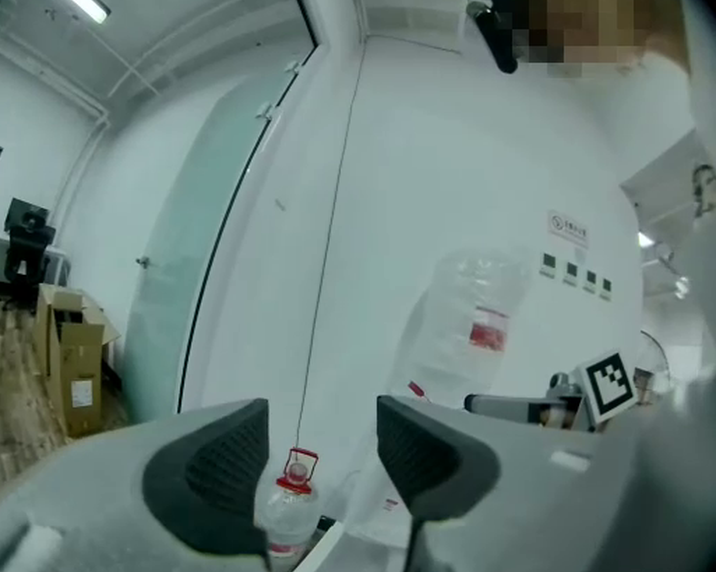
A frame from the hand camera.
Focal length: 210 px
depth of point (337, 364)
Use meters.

approx. 0.750 meters

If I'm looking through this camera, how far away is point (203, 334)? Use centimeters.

approx. 56.0 centimeters

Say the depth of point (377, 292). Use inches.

approx. 30.8 inches

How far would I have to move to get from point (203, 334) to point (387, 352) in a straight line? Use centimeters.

approx. 64.0 centimeters

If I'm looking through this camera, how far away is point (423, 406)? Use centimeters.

approx. 8.0 centimeters

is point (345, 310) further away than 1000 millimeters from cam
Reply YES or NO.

NO

